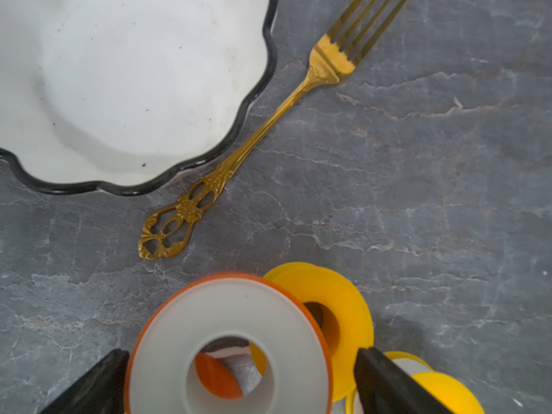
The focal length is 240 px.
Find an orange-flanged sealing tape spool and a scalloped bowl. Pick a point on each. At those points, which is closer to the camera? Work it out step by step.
Orange-flanged sealing tape spool: pixel (228, 305), depth ≈ 8.7 cm
Scalloped bowl: pixel (107, 93), depth ≈ 13.3 cm
Comparison: 8.7 < 13.3
Closer: orange-flanged sealing tape spool
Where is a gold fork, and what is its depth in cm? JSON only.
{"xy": [337, 53], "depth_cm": 14.5}
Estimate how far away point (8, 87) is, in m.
0.116
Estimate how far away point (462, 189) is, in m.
0.146
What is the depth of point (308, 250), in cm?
14.0
